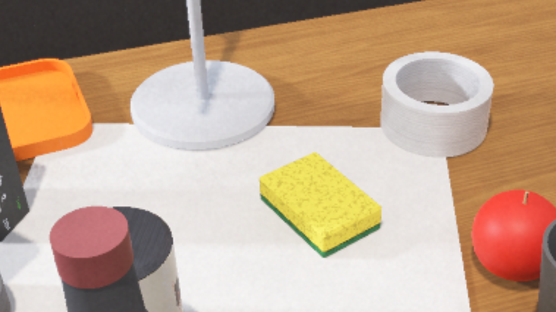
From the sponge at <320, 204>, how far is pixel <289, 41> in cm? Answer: 29.2
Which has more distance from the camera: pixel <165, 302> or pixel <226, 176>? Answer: pixel <226, 176>
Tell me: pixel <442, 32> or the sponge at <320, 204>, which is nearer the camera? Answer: sponge at <320, 204>
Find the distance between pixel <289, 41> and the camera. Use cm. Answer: 90.9
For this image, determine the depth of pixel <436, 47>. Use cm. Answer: 89.4
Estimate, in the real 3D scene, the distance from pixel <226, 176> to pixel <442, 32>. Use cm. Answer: 32.5
